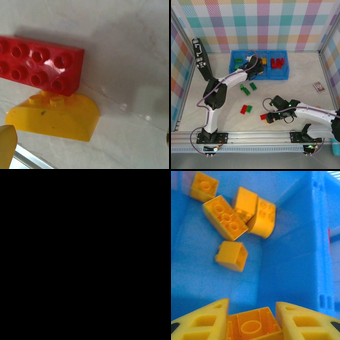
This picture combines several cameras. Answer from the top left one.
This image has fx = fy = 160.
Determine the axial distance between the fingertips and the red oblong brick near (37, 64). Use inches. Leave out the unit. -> 1.2
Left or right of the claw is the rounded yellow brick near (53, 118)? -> left
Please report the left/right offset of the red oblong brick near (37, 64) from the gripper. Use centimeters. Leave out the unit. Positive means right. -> -3.6
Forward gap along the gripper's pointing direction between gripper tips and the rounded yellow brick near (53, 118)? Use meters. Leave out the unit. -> 0.009
